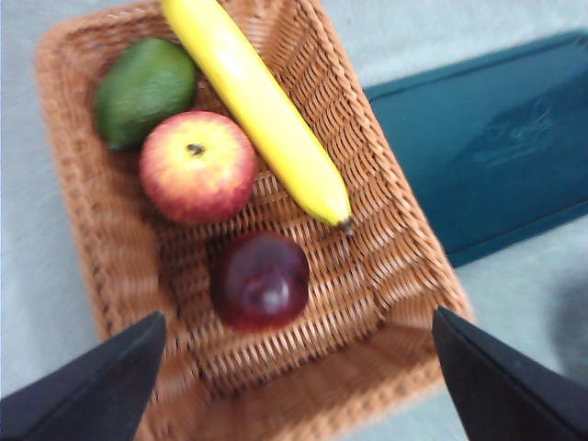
Planning a pinch grasp: is the dark maroon plum near [262, 281] narrower than the 2.5cm finger gap? Write 1 for yes and 0 for no.
0
Which is the far one, the red-yellow apple near [197, 165] or the yellow banana near [262, 105]?
yellow banana
Please tell me the depth of the dark maroon plum near [262, 281] as seen from the camera. In cm, please.
22.9
